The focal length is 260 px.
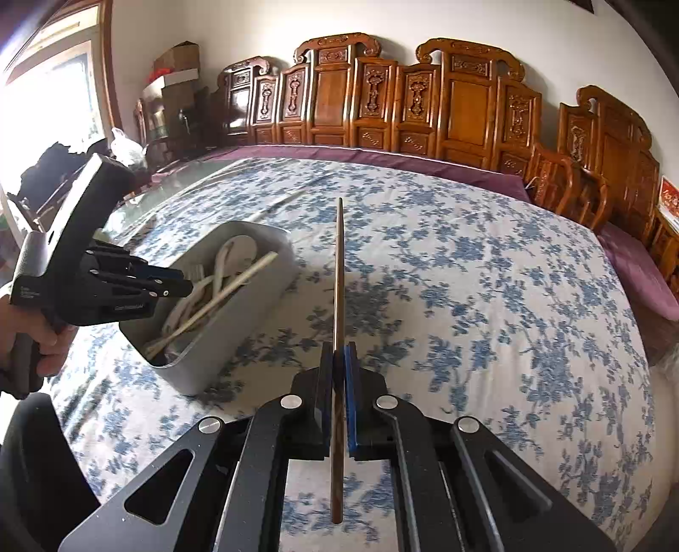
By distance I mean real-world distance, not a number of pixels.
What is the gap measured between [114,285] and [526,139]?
136.8 centimetres

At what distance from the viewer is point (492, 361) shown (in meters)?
0.22

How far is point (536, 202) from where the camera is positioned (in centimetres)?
72.7

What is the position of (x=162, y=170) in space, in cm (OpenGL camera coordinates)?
(-110.7, 73.0, -126.0)

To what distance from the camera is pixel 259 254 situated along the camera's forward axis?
340mm

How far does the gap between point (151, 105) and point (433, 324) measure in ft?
7.30

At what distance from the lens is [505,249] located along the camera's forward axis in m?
0.35

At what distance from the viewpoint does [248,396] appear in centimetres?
20.7

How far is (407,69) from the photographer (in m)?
0.90

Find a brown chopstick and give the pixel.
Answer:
(338, 272)

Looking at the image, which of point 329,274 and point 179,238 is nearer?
point 329,274

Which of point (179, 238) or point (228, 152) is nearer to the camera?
point (179, 238)

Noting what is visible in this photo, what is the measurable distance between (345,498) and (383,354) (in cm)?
13.4

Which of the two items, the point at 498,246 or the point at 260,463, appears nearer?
the point at 260,463

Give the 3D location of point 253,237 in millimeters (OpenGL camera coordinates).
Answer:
(-113, 66, -332)

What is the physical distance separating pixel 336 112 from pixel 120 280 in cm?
137.1

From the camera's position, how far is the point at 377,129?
3.659 ft

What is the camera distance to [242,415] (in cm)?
19.4
